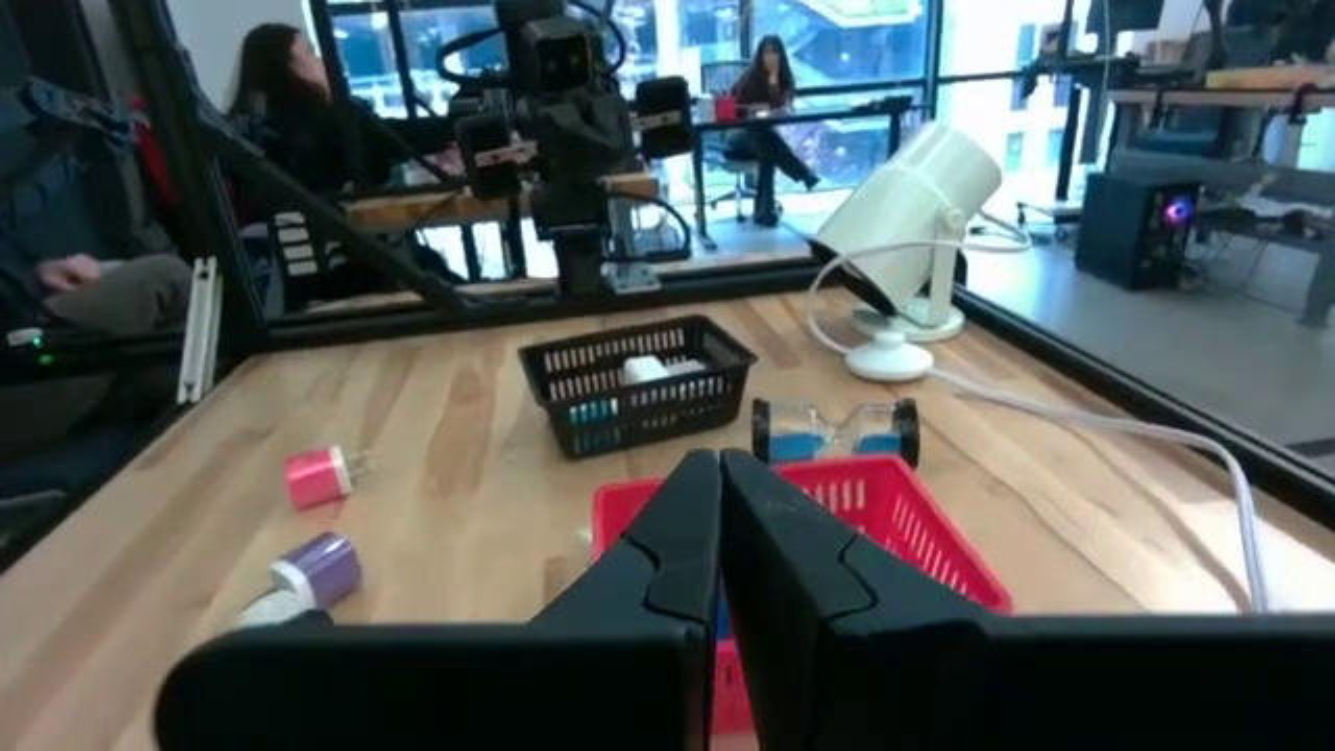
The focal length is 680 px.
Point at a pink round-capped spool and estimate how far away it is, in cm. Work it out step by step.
Pixel: (322, 470)
Edges: (318, 449), (333, 500)
Size in the image = √((333 - 318)² + (500 - 449)²) = 53 px
True size ≈ 3.4 cm
Distance = focal length × true size / size in the image = 680 × 3.4 / 53 = 43.6 cm
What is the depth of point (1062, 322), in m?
2.798
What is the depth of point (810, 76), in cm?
426.8
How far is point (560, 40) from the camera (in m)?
0.506
